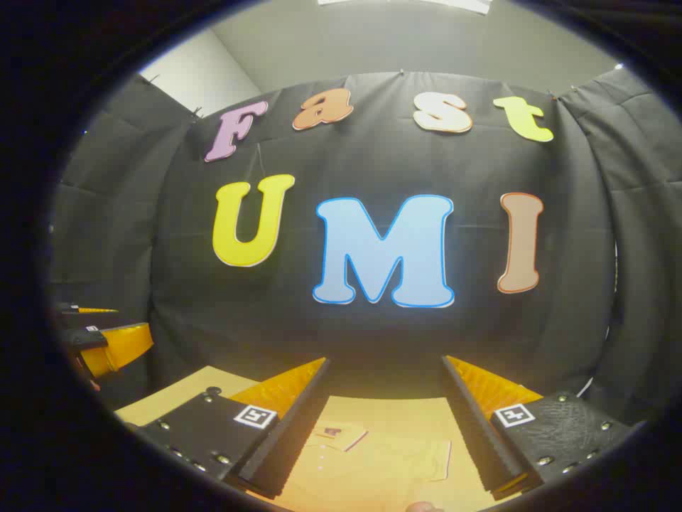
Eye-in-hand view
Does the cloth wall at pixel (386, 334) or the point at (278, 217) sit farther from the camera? The point at (278, 217).
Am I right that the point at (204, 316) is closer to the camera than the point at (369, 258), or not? No.
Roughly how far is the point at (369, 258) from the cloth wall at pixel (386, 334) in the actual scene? Around 215 mm.
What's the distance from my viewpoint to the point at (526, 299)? Around 438 mm.
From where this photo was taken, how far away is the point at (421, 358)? Around 498 mm.
